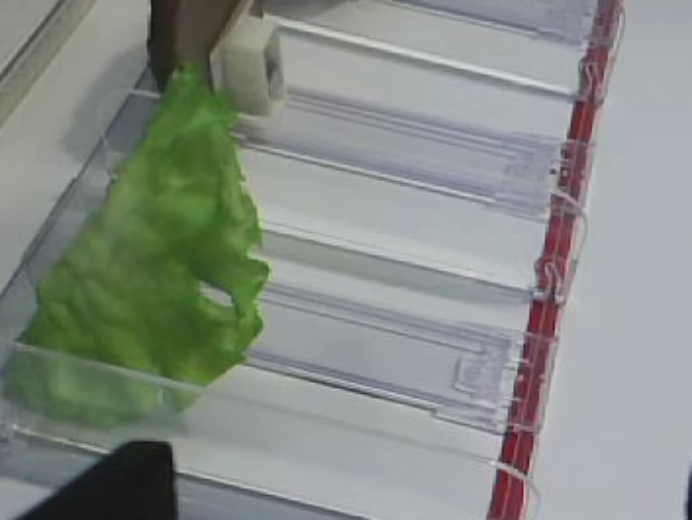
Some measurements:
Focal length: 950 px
I'm trying to figure out if the red strip at column 528, row 448 or the surface at column 46, row 210 is closer to the camera. Which? The red strip at column 528, row 448.
I'm trying to figure out if the surface at column 289, row 471 or the surface at column 689, row 234 is closer to the camera. Which? The surface at column 289, row 471.
I'm trying to figure out if the surface at column 342, row 387 or the surface at column 691, row 210 is closer to the camera. Which? The surface at column 342, row 387.
How far does the red strip at column 528, row 448 sit from the surface at column 277, row 381? In mm, please. 89 mm.
Along the viewing direction, how far away is the surface at column 296, row 420? In mm, please. 322 mm.
How far is the surface at column 277, row 381 from where the picture was taken? In mm, please. 332 mm.
